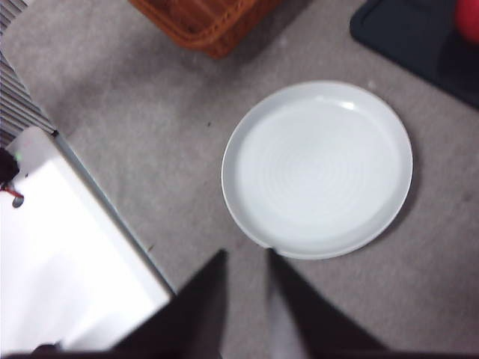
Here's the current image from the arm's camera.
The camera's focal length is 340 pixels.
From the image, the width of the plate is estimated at 0.19 m.
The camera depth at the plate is 0.35 m.
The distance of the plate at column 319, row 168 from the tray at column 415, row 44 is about 0.17 m.
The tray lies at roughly 0.36 m from the camera.
